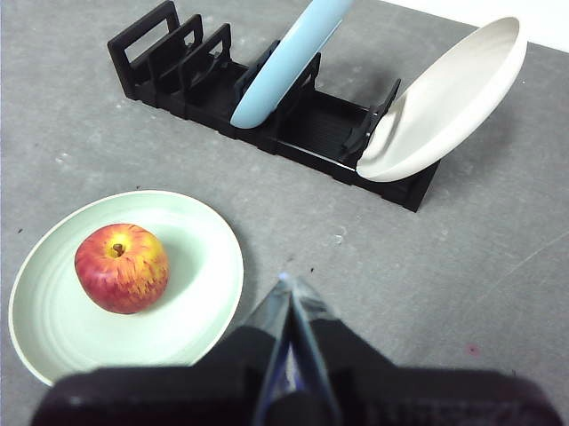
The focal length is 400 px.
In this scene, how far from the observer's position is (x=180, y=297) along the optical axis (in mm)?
375

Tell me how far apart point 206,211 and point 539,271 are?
1.118 ft

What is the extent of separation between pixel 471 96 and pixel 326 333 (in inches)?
14.23

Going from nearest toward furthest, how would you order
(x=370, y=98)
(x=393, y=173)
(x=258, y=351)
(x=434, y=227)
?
(x=258, y=351) < (x=393, y=173) < (x=434, y=227) < (x=370, y=98)

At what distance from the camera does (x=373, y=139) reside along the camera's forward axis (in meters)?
0.483

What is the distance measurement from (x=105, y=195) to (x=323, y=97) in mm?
290

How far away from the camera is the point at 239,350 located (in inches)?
3.33

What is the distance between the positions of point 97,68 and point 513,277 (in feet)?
1.928

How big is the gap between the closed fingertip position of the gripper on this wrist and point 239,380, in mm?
79

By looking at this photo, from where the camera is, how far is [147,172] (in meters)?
0.463

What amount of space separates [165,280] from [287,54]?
22.3 centimetres

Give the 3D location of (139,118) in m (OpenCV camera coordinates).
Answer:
(-0.195, -0.120, 0.514)

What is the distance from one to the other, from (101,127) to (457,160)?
441 mm

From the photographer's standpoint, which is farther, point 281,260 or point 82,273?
point 281,260

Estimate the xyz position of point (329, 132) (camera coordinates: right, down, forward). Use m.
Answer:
(0.048, -0.100, 0.505)

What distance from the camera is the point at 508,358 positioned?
0.355 metres

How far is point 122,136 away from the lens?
1.623ft

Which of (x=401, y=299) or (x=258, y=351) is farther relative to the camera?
(x=401, y=299)

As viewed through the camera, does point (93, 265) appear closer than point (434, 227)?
Yes

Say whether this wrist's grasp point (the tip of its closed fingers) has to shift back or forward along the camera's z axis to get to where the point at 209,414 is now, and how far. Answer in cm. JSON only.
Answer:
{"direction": "back", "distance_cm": 8.1}

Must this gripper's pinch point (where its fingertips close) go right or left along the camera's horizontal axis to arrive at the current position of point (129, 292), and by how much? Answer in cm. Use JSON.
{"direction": "left", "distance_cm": 12.9}

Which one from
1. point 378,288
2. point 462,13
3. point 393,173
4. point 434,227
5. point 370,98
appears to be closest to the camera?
point 393,173

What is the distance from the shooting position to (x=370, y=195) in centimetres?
45.6

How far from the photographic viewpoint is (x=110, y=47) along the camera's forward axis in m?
0.474

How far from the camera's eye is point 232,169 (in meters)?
0.472

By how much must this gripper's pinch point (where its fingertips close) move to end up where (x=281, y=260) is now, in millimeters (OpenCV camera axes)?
(-10, 24, 272)

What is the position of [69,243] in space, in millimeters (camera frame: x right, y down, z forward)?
(-210, 30, 382)
